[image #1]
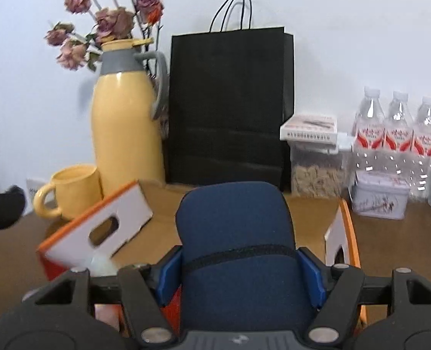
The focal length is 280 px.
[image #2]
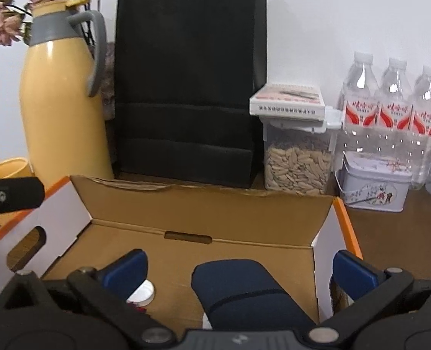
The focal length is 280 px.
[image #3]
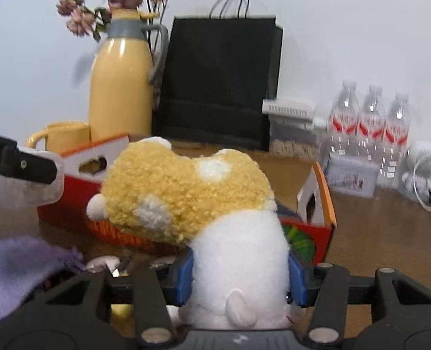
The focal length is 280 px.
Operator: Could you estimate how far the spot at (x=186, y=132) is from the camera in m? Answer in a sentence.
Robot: Relative to the camera, the spot at (x=186, y=132) sits at a depth of 0.634 meters.
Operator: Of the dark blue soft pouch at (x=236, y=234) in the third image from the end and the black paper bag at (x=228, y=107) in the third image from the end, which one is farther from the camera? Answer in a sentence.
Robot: Of the black paper bag at (x=228, y=107) in the third image from the end and the dark blue soft pouch at (x=236, y=234) in the third image from the end, the more remote from the camera is the black paper bag.
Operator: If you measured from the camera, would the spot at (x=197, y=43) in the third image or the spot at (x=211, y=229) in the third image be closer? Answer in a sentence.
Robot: Of the spot at (x=197, y=43) in the third image and the spot at (x=211, y=229) in the third image, the camera is closer to the spot at (x=211, y=229) in the third image.
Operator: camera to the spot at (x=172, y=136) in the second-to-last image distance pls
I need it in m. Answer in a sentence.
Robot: From the look of it, the spot at (x=172, y=136) in the second-to-last image is 0.462 meters from the camera.
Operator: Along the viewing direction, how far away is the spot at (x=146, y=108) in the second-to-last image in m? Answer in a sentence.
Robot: From where the picture was taken, the spot at (x=146, y=108) in the second-to-last image is about 0.461 meters away.
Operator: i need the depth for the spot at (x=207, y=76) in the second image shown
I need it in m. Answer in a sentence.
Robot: Along the camera's viewing axis, the spot at (x=207, y=76) in the second image shown is 0.405 meters out.
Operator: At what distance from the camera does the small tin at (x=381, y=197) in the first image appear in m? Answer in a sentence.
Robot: From where the picture was taken, the small tin at (x=381, y=197) in the first image is about 0.438 meters away.
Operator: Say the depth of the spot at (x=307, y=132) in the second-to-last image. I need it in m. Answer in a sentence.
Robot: Along the camera's viewing axis, the spot at (x=307, y=132) in the second-to-last image is 0.372 meters out.
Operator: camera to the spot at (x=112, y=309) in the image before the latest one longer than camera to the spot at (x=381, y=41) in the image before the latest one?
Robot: No
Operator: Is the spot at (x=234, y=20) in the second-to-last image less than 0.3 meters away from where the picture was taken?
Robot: No
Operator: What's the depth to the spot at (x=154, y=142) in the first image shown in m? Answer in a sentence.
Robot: Along the camera's viewing axis, the spot at (x=154, y=142) in the first image shown is 0.528 meters out.
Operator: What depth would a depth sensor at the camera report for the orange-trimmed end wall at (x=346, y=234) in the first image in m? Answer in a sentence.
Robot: The distance from the camera to the orange-trimmed end wall at (x=346, y=234) in the first image comes out to 0.294 meters.
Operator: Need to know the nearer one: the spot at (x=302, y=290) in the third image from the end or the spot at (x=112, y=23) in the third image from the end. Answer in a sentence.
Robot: Of the spot at (x=302, y=290) in the third image from the end and the spot at (x=112, y=23) in the third image from the end, the one in front from the camera's view is the spot at (x=302, y=290) in the third image from the end.
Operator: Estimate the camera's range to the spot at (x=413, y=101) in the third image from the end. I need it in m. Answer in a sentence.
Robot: Seen from the camera, the spot at (x=413, y=101) in the third image from the end lies at a depth of 0.470 meters.
